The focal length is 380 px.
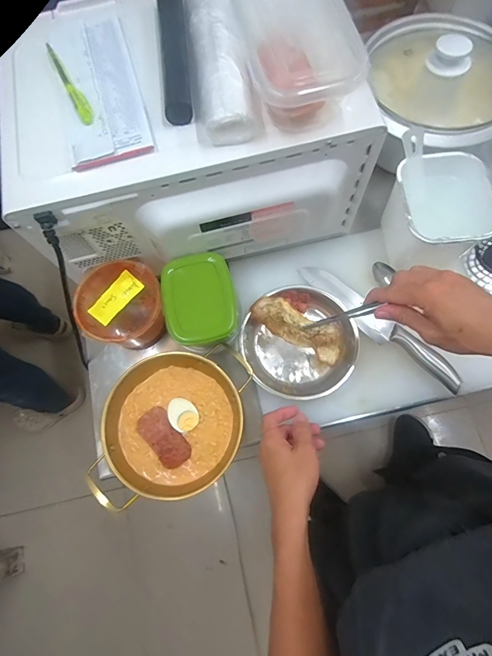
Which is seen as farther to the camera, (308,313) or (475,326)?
(308,313)

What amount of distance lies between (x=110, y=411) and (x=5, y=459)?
3.048ft

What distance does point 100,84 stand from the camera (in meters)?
0.423

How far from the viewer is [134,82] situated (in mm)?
422

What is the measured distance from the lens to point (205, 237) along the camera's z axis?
1.553 feet

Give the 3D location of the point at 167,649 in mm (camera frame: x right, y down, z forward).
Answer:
(-225, 918, 1075)

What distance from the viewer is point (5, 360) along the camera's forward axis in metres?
0.972

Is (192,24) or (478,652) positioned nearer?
(478,652)

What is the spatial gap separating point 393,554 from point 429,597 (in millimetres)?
94

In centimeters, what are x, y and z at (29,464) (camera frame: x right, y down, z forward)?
(-69.6, 43.8, 121.3)

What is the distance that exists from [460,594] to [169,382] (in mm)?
396

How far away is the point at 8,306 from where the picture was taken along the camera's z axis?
1.099 metres

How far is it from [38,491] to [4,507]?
0.328 ft

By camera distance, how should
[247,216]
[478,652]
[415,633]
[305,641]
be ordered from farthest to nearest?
[247,216] → [305,641] → [415,633] → [478,652]

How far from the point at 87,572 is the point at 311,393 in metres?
1.071

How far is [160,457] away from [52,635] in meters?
1.028

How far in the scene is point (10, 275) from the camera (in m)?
1.374

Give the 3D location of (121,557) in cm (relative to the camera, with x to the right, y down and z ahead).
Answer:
(-38.6, 70.8, 116.4)

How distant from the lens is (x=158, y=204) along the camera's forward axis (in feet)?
1.388

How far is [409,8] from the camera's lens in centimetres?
162.1

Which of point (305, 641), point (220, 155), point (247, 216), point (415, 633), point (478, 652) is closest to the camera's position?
point (478, 652)

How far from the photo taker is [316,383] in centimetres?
52.9

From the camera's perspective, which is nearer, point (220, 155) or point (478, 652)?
point (478, 652)
